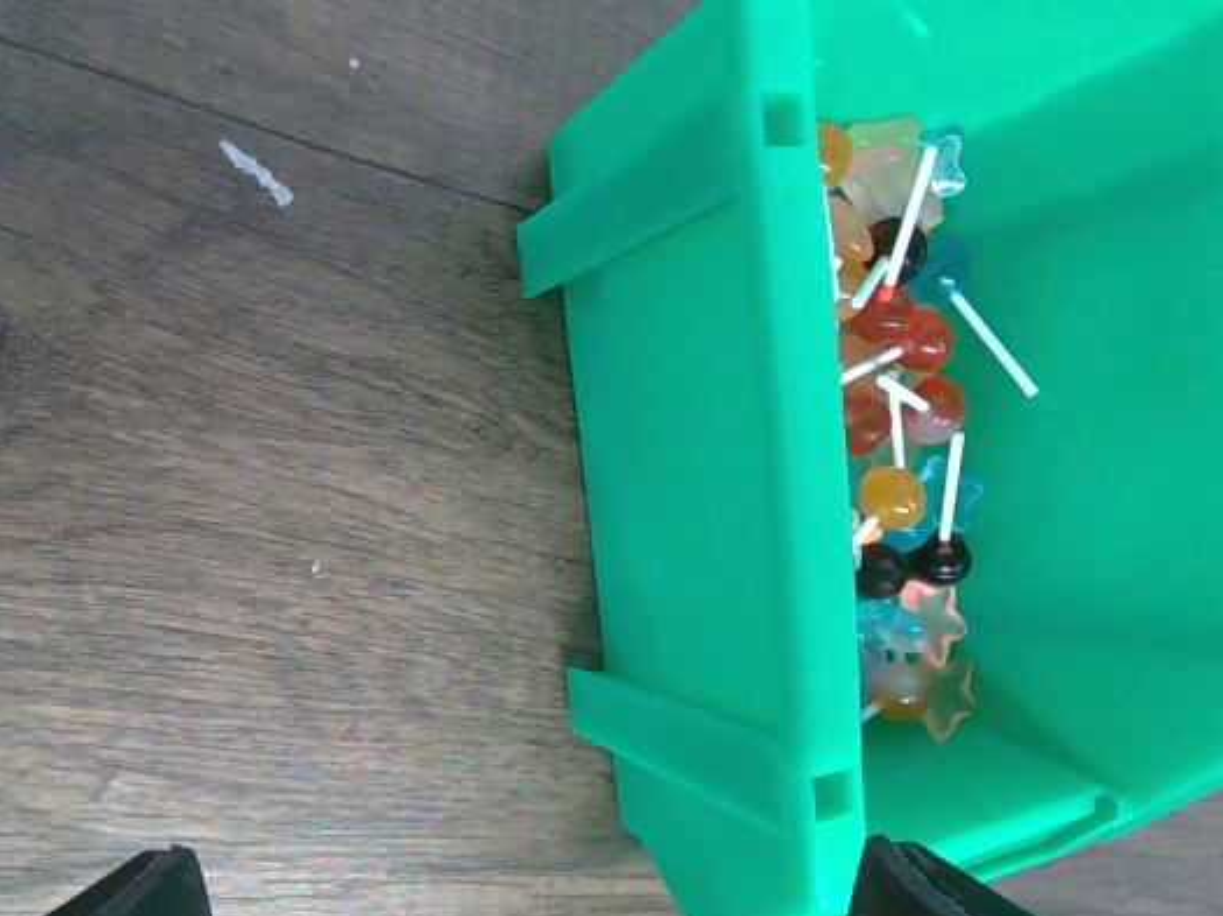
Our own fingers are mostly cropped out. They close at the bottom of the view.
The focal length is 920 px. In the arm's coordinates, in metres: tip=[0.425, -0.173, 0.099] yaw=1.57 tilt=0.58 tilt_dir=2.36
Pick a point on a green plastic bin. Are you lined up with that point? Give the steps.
Green plastic bin: pixel (1105, 215)
Spot straight below the gripper: (340, 734)
Error right in the picture ≈ 0.144 m
Error up in the picture ≈ 0.102 m
Picture right, in the arm's axes = (cos(yaw), sin(yaw)) = (cos(1.57), sin(1.57)) = (0.001, 1.000)
Picture up, in the arm's axes = (-sin(yaw), cos(yaw)) = (-1.000, 0.001)
Move = error right × picture right + error up × picture up = 0.144 × (0.001, 1.000) + 0.102 × (-1.000, 0.001) = (-0.102, 0.144) m
Target = tip + move = (0.425, -0.173) + (-0.102, 0.144) = (0.323, -0.029) m
Length of the move = √((-0.102)² + 0.144²) = 0.176 m
Lined up (within 0.02 m)? 0.176 ≥ 0.02, so no
